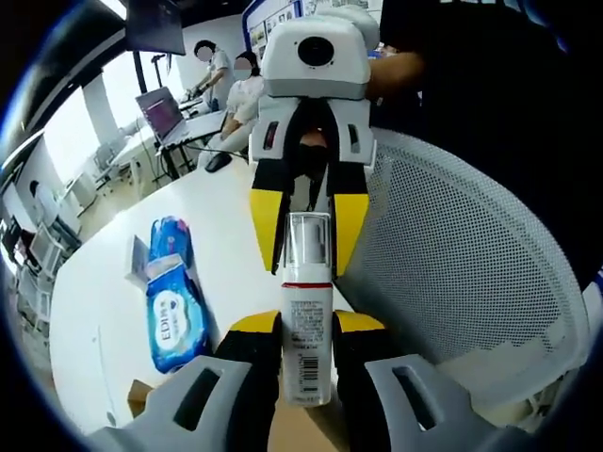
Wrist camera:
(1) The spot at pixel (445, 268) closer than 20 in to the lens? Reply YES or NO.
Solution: YES
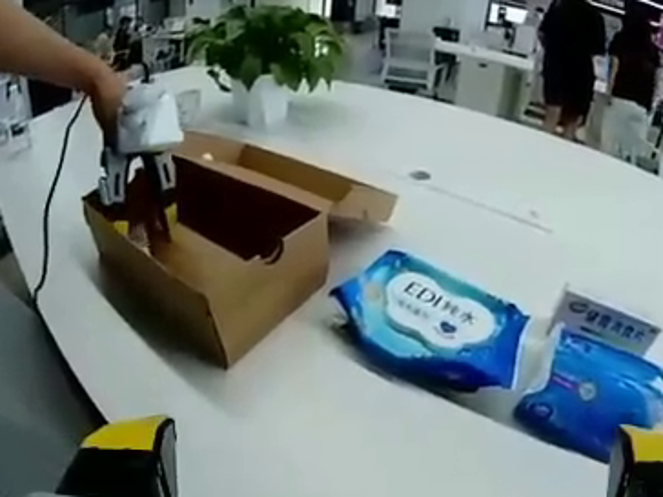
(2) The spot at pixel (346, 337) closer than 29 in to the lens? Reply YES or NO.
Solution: YES
